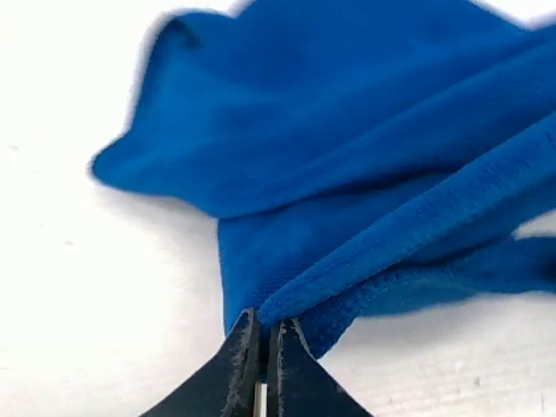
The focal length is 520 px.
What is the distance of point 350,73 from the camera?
0.273 meters

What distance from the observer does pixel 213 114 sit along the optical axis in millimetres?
271

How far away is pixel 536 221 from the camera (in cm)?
25.8

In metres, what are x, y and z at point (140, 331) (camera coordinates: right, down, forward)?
(-0.070, 0.063, 0.263)

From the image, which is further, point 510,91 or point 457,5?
point 457,5

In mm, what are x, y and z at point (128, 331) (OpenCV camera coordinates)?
(-76, 63, 263)

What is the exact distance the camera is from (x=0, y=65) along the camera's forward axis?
0.300 m

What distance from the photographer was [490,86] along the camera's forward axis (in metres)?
0.237

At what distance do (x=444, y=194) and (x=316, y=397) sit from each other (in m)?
0.120

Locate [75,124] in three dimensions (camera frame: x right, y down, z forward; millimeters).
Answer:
(-111, -46, 290)

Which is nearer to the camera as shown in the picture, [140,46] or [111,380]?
[111,380]

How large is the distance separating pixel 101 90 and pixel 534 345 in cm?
26.7

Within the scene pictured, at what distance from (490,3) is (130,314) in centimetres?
26.0

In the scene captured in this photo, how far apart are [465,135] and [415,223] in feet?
0.259

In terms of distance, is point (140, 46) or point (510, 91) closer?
point (510, 91)

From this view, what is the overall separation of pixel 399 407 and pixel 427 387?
0.017m

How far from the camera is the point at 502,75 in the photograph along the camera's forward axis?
0.777 feet

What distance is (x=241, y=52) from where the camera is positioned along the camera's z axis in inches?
11.15

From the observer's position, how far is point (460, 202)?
0.600 feet

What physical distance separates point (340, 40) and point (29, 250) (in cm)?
20.0

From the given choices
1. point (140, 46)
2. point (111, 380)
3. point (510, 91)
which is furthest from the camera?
point (140, 46)

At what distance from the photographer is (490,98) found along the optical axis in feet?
0.775

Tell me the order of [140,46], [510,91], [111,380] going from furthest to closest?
[140,46] > [111,380] > [510,91]
